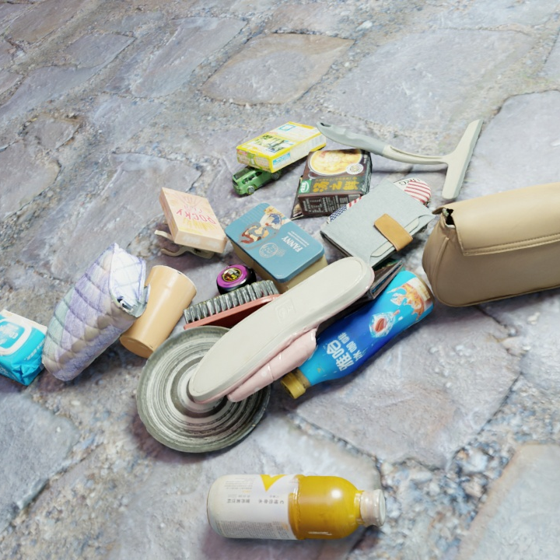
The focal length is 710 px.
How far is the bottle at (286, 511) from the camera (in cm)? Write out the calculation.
Opposite edges: (207, 506), (386, 506)
Real size across the view ≈ 19.4 cm
Size in pixels = 386 − 207 = 179 px
Depth = focal length × real size / size in pixels = 710 × 19.4 / 179 = 76.9 cm
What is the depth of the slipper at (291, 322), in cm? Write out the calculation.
Opposite edges: (188, 392), (365, 262)
Real size across the view ≈ 27.4 cm
Size in pixels = √((365 − 188)² + (392 − 262)²) = 220 px
Depth = focal length × real size / size in pixels = 710 × 27.4 / 220 = 88.4 cm
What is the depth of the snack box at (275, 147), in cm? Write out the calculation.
Opposite edges: (241, 163), (316, 128)
Real size across the view ≈ 14.4 cm
Size in pixels = √((316 − 241)² + (163 − 128)²) = 83 px
Depth = focal length × real size / size in pixels = 710 × 14.4 / 83 = 123.2 cm
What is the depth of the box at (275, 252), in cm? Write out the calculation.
Opposite edges: (241, 215), (309, 276)
Real size across the view ≈ 13.6 cm
Size in pixels = √((309 − 241)² + (276 − 215)²) = 91 px
Depth = focal length × real size / size in pixels = 710 × 13.6 / 91 = 106.1 cm
